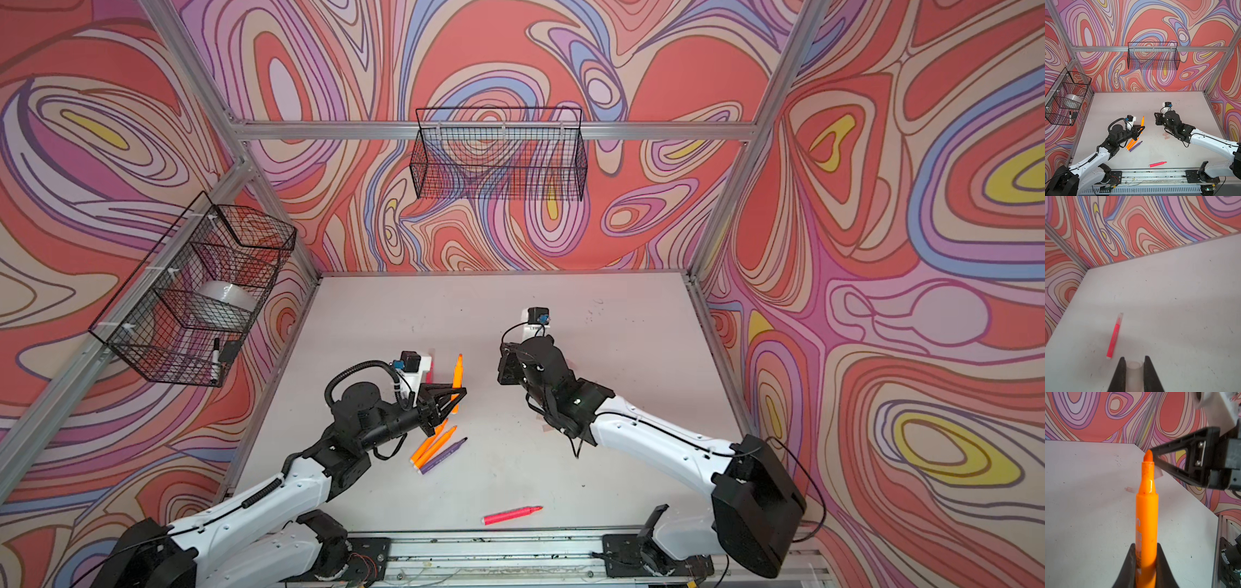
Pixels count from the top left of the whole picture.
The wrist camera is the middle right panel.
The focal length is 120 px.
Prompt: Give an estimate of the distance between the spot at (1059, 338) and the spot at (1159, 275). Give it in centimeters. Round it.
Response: The real-world distance between the spot at (1059, 338) and the spot at (1159, 275) is approximately 50 centimetres.

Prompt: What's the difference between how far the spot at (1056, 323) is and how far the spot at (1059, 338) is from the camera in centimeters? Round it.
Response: The difference in camera distance, the spot at (1056, 323) minus the spot at (1059, 338), is 11 centimetres.

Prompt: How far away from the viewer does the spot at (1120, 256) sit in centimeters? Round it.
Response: The image puts the spot at (1120, 256) at a depth of 64 centimetres.

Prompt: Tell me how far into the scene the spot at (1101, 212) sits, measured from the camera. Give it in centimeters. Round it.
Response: From the viewpoint of this photo, the spot at (1101, 212) is 48 centimetres away.

